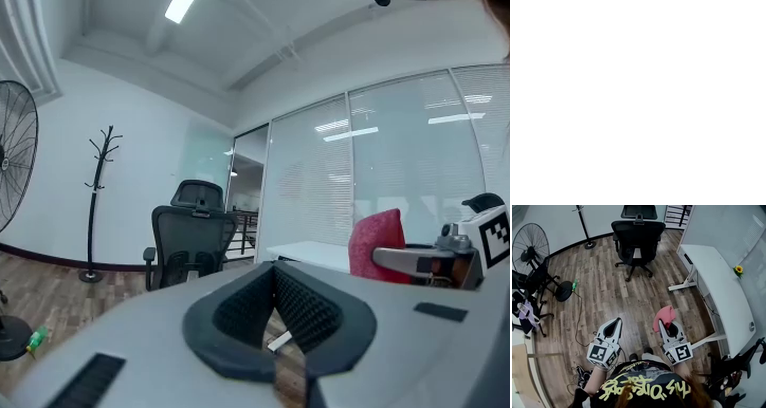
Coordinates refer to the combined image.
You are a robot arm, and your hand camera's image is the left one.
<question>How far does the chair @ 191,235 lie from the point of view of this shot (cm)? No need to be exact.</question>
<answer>95 cm</answer>
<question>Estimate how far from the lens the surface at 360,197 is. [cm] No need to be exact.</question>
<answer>121 cm</answer>
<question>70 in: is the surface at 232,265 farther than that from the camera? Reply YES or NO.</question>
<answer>YES</answer>
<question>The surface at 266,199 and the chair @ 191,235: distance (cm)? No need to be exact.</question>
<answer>121 cm</answer>
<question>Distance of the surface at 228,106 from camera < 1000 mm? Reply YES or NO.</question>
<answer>NO</answer>
